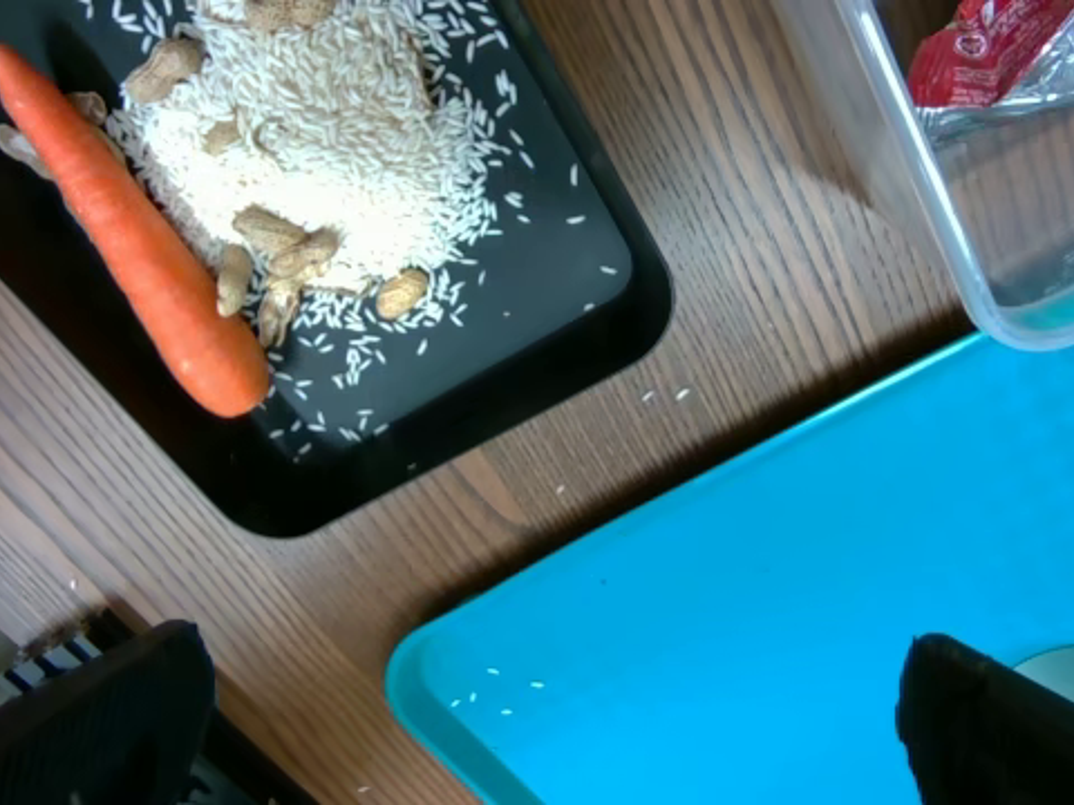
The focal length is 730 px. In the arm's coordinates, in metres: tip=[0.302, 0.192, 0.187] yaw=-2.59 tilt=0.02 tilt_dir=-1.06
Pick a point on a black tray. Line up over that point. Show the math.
Black tray: pixel (562, 320)
Going straight down, the gripper lands at: (556, 274)
Gap right in the image: about 0.003 m
Gap up in the image: about -0.018 m
Image right, in the arm's axes = (cos(yaw), sin(yaw)) = (cos(-2.59), sin(-2.59)) = (-0.852, -0.524)
Image up, in the arm's axes = (-sin(yaw), cos(yaw)) = (0.524, -0.852)
Move = gap right * image right + gap up * image up = 0.003 * (-0.852, -0.524) + (-0.018) * (0.524, -0.852) = (-0.012, 0.014) m
New position = tip + move = (0.302, 0.192) + (-0.012, 0.014) = (0.290, 0.206) m
Length of the move = sqrt((-0.012)^2 + 0.014^2) = 0.018 m
Lined up to begin with (within 0.02 m)? 0.018 < 0.02, so yes
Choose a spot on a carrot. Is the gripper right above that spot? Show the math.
Carrot: pixel (209, 347)
Going straight down, the gripper lands at: (556, 274)
Gap right in the image: about -0.122 m
Gap up in the image: about -0.020 m
Image right, in the arm's axes = (cos(yaw), sin(yaw)) = (cos(-2.59), sin(-2.59)) = (-0.852, -0.524)
Image up, in the arm's axes = (-sin(yaw), cos(yaw)) = (0.524, -0.852)
Move = gap right * image right + gap up * image up = -0.122 * (-0.852, -0.524) + (-0.020) * (0.524, -0.852) = (0.093, 0.081) m
New position = tip + move = (0.302, 0.192) + (0.093, 0.081) = (0.395, 0.273) m
Length of the move = sqrt(0.093^2 + 0.081^2) = 0.123 m
Lined up (within 0.02 m)? 0.123 >= 0.02, so no
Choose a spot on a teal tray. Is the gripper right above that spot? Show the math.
Teal tray: pixel (1014, 504)
Going straight down, the gripper lands at: (556, 274)
Gap right in the image: about 0.197 m
Gap up in the image: about -0.096 m
Image right, in the arm's axes = (cos(yaw), sin(yaw)) = (cos(-2.59), sin(-2.59)) = (-0.852, -0.524)
Image up, in the arm's axes = (-sin(yaw), cos(yaw)) = (0.524, -0.852)
Move = gap right * image right + gap up * image up = 0.197 * (-0.852, -0.524) + (-0.096) * (0.524, -0.852) = (-0.218, -0.021) m
New position = tip + move = (0.302, 0.192) + (-0.218, -0.021) = (0.084, 0.171) m
Length of the move = sqrt((-0.218)^2 + (-0.021)^2) = 0.219 m
Lined up (within 0.02 m)? 0.219 >= 0.02, so no
